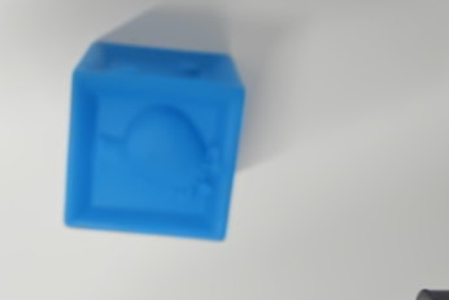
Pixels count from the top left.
Input: how wide would u say the blue cube at pixel column 157, row 113 is
Round it.
Output: 0.05 m
